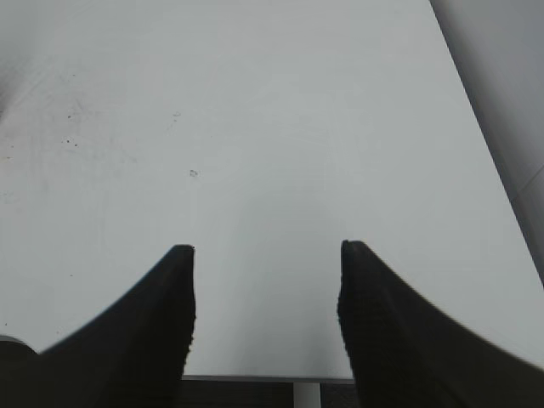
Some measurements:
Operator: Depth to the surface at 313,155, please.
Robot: 17.0 inches
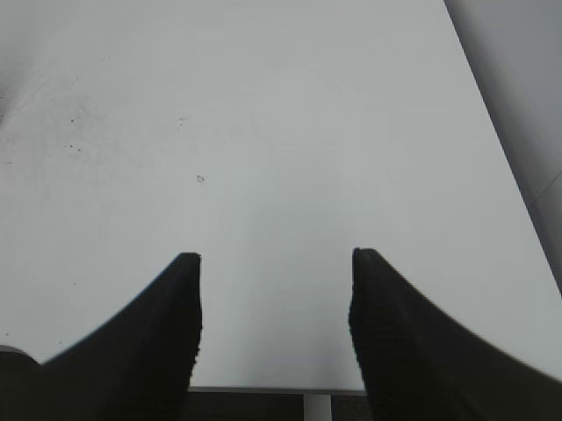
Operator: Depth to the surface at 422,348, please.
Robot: 2.9 inches
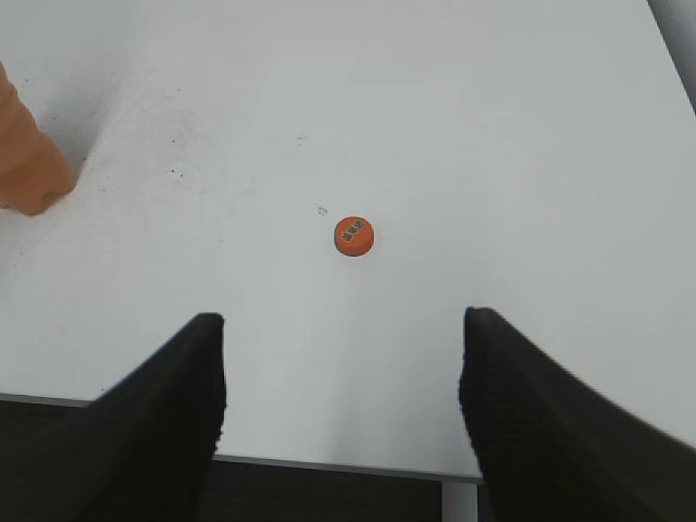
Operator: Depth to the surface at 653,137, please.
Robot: 17.8 inches
